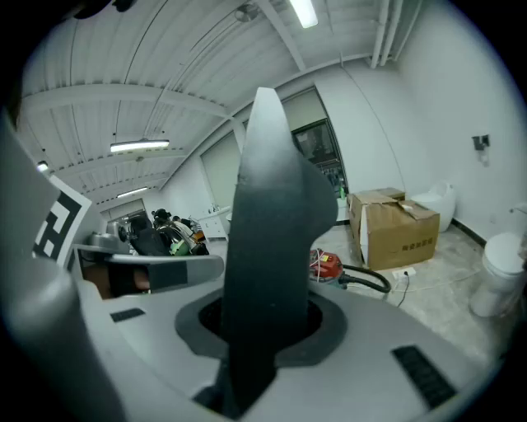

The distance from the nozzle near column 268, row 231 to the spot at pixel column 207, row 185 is 12.6 ft.
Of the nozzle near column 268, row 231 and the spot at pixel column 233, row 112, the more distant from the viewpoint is the spot at pixel column 233, row 112.
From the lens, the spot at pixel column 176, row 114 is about 5.5 ft away.
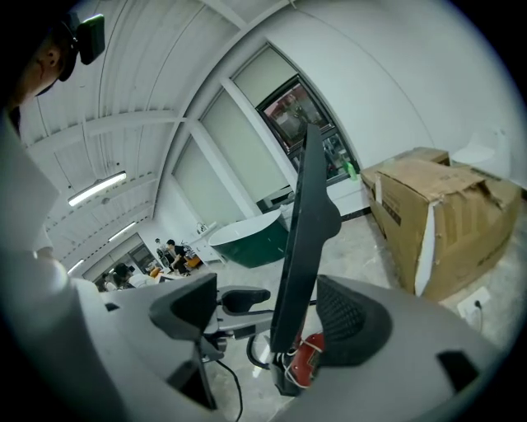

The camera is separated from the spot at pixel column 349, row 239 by 3.7 ft.
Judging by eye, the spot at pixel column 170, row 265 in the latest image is 10.4 ft from the camera.
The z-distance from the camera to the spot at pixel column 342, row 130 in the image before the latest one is 5.0 ft.
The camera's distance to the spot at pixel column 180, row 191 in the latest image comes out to 9.3 ft.
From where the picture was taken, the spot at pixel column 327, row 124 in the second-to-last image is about 5.8 ft away.
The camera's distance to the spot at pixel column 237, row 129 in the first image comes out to 7.8 ft.
